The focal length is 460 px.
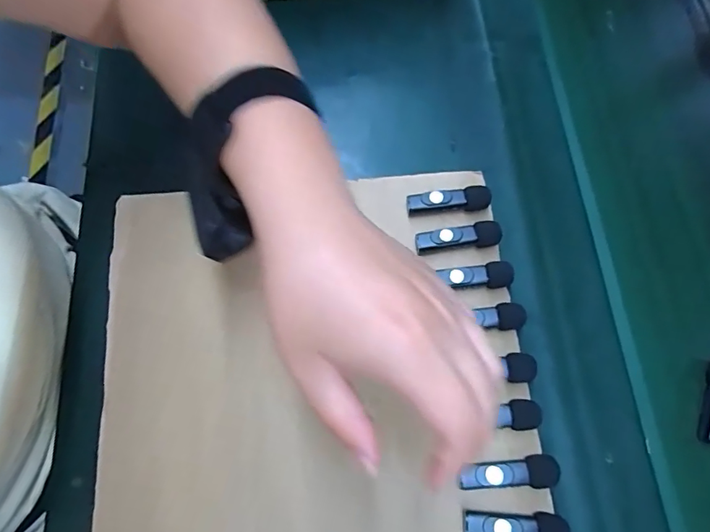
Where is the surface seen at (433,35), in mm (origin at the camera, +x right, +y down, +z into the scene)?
(73, -216, 429)

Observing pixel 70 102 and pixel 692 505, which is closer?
pixel 692 505

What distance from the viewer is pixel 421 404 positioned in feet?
0.570

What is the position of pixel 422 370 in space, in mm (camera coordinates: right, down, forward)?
(25, 39, 172)

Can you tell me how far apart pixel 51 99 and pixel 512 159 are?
1333mm

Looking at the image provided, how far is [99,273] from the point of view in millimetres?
351

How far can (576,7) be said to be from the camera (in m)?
0.446

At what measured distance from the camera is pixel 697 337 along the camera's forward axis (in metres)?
0.356

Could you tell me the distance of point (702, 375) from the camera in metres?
0.345

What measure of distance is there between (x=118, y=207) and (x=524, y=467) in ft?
1.164

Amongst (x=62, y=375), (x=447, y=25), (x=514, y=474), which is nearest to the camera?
(x=514, y=474)

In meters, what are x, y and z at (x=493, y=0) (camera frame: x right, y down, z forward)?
(0.133, -0.254, 0.440)

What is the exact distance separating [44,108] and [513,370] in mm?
1408

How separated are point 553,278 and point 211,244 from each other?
0.254 metres

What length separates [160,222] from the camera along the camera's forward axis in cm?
36.7

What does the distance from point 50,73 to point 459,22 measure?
1.253 m

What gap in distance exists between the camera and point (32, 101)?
122.8 cm

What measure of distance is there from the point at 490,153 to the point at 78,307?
34.4 centimetres

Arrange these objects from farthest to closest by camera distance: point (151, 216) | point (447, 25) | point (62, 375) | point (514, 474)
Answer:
point (447, 25), point (151, 216), point (62, 375), point (514, 474)

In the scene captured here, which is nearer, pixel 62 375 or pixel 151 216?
pixel 62 375

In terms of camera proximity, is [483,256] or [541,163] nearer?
[483,256]

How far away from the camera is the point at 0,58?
3.914 ft

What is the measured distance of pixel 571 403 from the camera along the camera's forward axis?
0.317 m
